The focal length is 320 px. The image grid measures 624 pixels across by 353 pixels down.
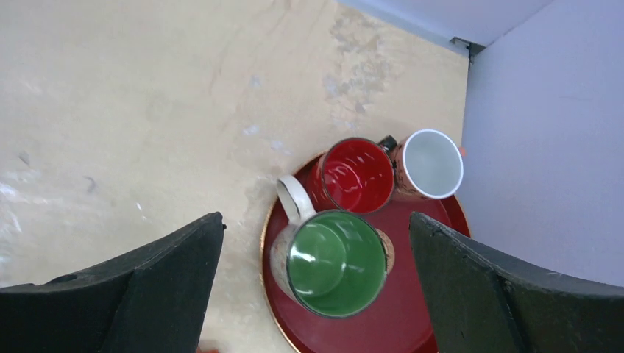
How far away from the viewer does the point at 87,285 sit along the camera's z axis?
2.57 inches

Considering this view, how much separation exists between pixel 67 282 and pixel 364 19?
1.754 ft

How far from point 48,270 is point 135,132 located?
0.17 m

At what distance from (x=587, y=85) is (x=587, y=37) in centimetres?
6.9

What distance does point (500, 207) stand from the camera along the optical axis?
446mm

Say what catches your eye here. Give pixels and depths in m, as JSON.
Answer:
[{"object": "tray", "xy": [413, 323], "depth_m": 0.431}, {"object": "red cup", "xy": [356, 175], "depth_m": 0.427}, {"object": "white cup", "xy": [433, 163], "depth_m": 0.401}]

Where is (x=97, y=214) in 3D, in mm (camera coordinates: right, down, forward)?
(-244, 37, 350)

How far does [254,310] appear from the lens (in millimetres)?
378

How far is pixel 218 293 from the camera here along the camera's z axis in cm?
37.1

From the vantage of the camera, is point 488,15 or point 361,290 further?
point 488,15

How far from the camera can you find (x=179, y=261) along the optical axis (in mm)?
102

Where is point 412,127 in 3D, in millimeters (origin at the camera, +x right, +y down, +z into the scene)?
(146, -82, 494)

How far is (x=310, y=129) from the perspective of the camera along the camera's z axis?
443 millimetres

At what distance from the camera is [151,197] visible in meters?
0.37

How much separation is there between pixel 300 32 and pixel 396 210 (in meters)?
0.29

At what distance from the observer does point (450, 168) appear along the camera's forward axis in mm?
382

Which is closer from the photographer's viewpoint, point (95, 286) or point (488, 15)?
point (95, 286)

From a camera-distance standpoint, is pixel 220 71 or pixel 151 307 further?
pixel 220 71
